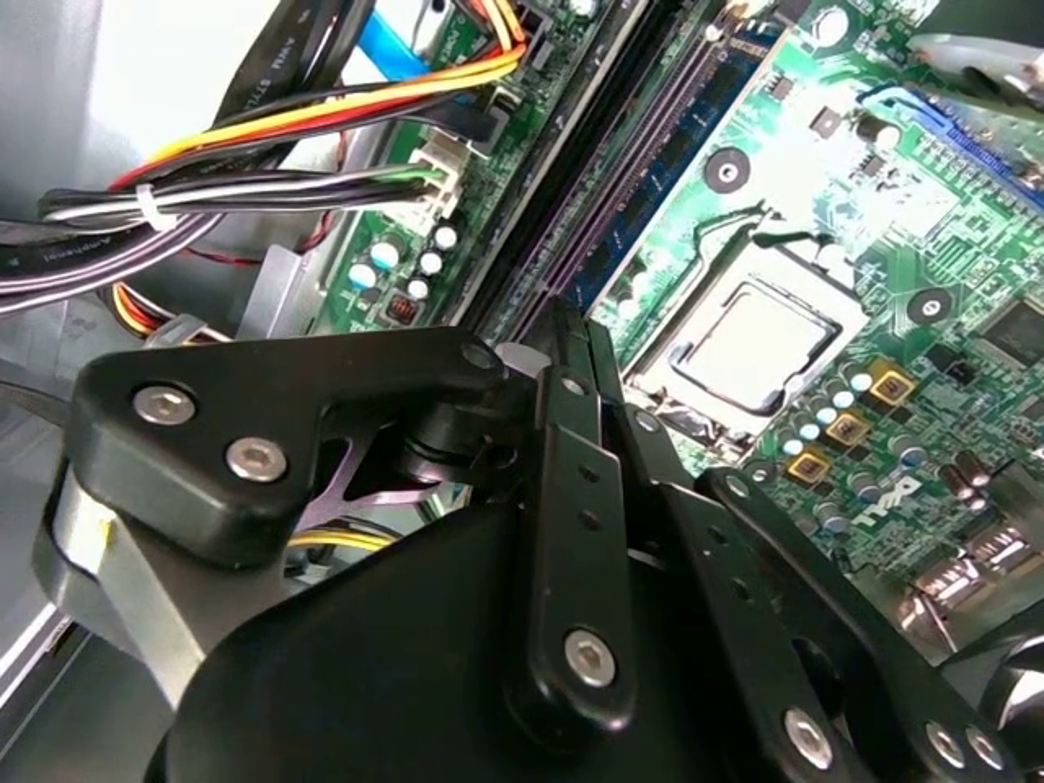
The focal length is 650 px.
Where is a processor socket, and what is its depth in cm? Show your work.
Location: (767, 318)
Endpoints: (692, 410), (813, 264)
Span in pixels = sqrt((813 - 692)**2 + (410 - 264)**2) = 190 px
Real span ~ 5.6 cm
Depth = focal length * real span / span in pixels = 650 * 5.6 / 190 = 19.2 cm
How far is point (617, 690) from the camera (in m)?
0.062
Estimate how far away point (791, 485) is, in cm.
22.7
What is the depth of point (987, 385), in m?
0.201
